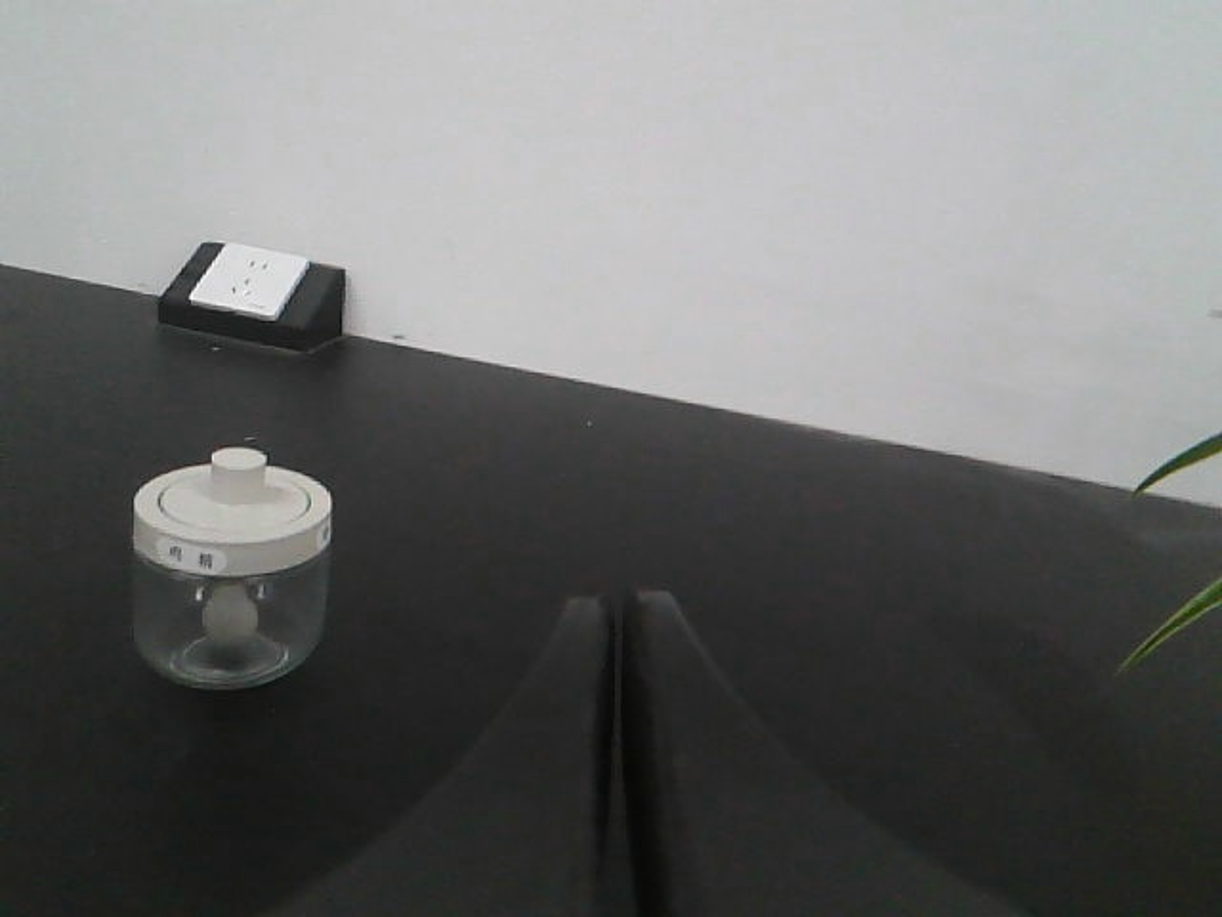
Compute the position of the wall socket relative to the camera in cm. Axis convention: x right, y down, z forward.
Answer:
(-34.6, -14.0, 91.7)
Please provide the camera-relative position of the jar as an (x, y, z) triple in cm, using the convention x right, y down, z forward.
Answer:
(-15.7, 4.5, 39.4)
